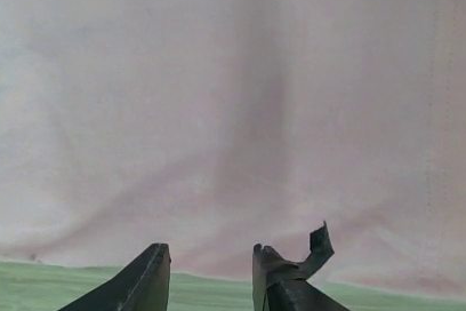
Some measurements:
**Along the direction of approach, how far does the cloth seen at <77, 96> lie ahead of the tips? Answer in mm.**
Projected onto the approach axis, the distance from the fingertips to the cloth seen at <77, 96> comes to 103 millimetres.

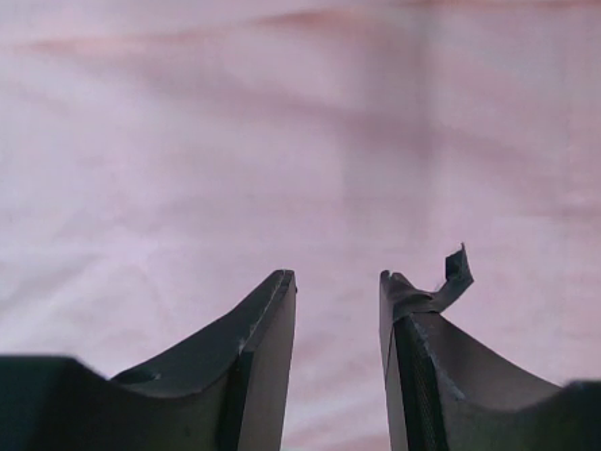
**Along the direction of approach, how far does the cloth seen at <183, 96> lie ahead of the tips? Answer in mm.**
Projected onto the approach axis, the distance from the fingertips to the cloth seen at <183, 96> comes to 87 millimetres.

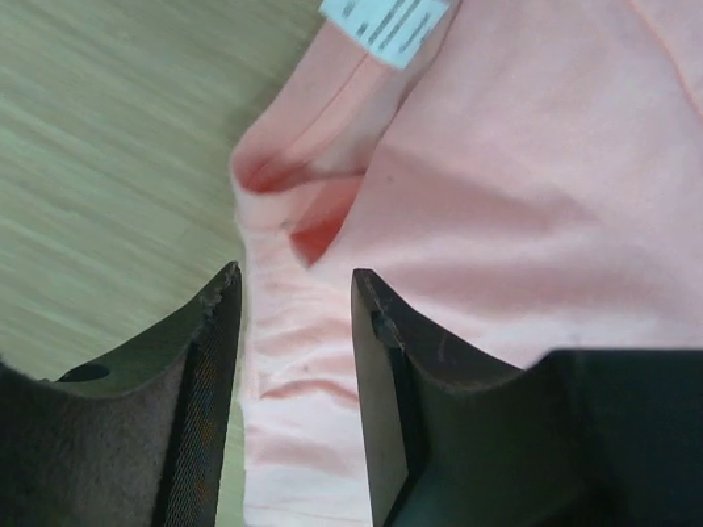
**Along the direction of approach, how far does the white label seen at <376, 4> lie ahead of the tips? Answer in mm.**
Projected onto the approach axis, the distance from the fingertips to the white label seen at <376, 4> comes to 69 millimetres.

